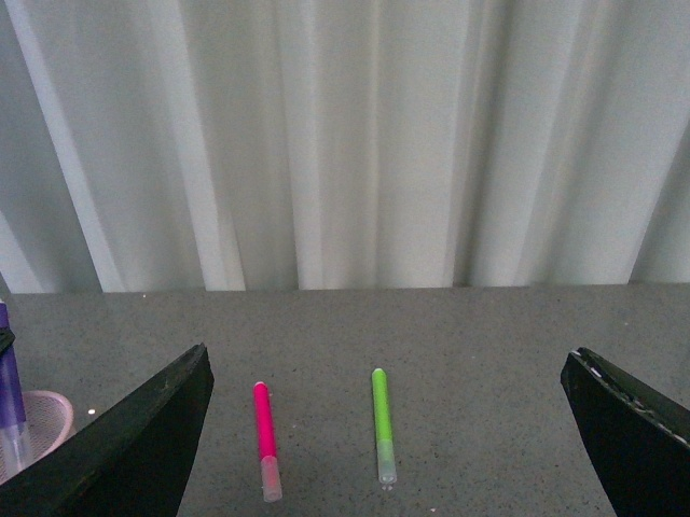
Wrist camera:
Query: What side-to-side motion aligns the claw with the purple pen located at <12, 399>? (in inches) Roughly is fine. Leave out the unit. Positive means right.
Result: -10
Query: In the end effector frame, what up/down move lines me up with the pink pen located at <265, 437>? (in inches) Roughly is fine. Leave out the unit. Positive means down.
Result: 11
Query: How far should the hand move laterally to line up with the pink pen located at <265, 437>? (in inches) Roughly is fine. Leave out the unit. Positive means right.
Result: -3
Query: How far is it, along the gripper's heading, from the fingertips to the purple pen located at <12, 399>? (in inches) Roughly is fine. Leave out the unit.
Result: 6
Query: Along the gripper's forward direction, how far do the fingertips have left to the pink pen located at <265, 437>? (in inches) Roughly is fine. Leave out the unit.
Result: 8
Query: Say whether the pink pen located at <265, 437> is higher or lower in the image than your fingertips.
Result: lower
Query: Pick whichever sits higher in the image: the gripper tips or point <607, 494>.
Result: the gripper tips
